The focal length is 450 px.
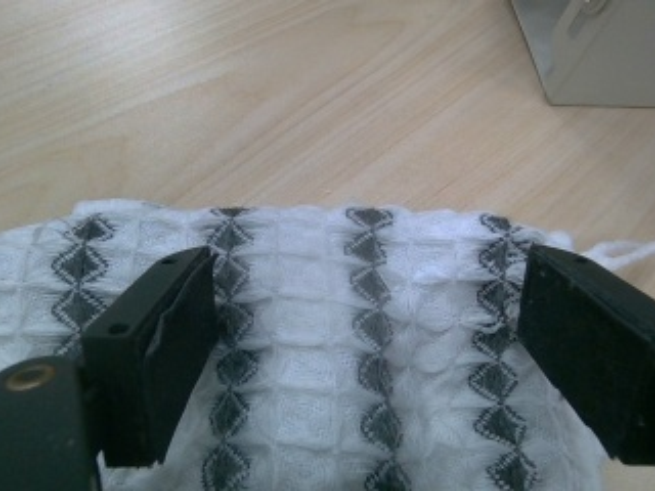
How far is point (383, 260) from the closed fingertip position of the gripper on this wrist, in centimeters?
1.2

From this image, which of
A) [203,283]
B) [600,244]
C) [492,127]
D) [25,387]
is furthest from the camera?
[492,127]

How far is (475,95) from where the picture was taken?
0.614 feet

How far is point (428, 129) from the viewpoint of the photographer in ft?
0.574

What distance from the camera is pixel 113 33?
7.19 inches

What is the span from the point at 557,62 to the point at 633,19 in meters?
0.029

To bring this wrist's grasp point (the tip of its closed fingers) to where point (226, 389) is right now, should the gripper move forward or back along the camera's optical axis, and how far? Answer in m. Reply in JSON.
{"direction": "back", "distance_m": 0.024}

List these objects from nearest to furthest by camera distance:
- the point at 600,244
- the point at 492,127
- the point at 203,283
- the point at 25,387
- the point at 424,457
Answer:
1. the point at 25,387
2. the point at 203,283
3. the point at 424,457
4. the point at 600,244
5. the point at 492,127

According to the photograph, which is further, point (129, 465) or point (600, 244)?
point (600, 244)

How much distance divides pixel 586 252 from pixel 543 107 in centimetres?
7.0

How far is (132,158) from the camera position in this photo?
0.154 m

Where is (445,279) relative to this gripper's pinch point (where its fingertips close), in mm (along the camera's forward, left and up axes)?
(11, -24, -2)

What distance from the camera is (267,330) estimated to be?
101 millimetres

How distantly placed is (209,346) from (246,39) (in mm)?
147

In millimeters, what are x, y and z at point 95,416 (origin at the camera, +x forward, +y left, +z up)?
(61, 32, -24)

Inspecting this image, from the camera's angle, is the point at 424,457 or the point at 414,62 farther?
the point at 414,62

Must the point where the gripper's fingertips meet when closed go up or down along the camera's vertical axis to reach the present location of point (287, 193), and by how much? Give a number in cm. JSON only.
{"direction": "up", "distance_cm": 2.6}

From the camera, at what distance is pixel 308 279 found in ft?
0.378

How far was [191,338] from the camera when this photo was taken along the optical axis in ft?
0.266

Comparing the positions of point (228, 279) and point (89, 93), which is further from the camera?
point (89, 93)

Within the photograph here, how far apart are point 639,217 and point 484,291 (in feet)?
0.322

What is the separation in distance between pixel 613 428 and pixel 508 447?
0.106 feet

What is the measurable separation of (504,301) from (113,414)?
8.6 cm

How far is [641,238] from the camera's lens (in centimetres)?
16.0

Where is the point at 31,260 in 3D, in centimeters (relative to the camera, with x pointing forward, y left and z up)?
(11.7, 7.9, -0.4)

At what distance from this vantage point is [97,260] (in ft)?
0.363

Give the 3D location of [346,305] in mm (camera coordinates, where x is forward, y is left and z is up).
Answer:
(113, -5, -15)
